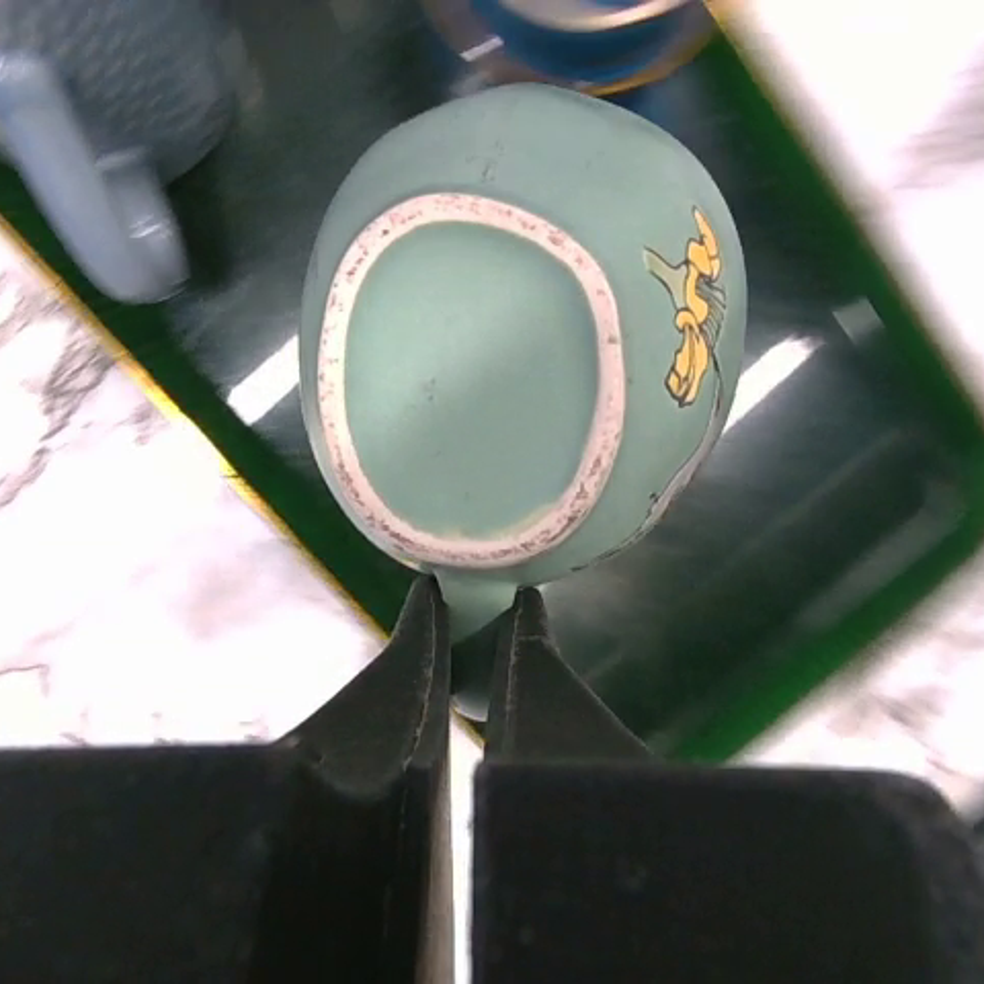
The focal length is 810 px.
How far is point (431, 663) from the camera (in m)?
0.10
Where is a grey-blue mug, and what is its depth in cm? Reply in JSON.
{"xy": [101, 97], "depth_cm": 15.9}
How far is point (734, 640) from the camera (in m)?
0.27
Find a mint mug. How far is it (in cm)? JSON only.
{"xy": [525, 298], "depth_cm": 10.5}
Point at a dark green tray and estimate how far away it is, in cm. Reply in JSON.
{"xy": [853, 486], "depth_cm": 26.2}
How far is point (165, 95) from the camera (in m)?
0.17
